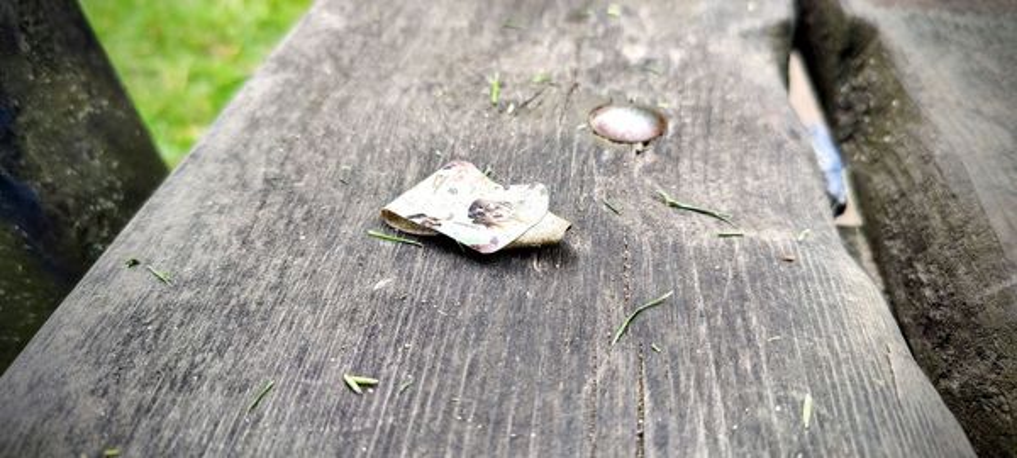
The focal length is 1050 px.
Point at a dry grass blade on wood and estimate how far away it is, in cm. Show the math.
Position in the image: (694, 207)
Edge pixels: (658, 194), (733, 223)
Size in pixels = sqrt((733 - 658)**2 + (223 - 194)**2) = 80 px
Actual size ~ 2.1 cm
Distance = focal length * actual size / size in pixels = 1050 * 2.1 / 80 = 27.6 cm
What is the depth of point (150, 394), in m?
0.234
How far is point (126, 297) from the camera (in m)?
0.254
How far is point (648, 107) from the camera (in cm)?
31.2
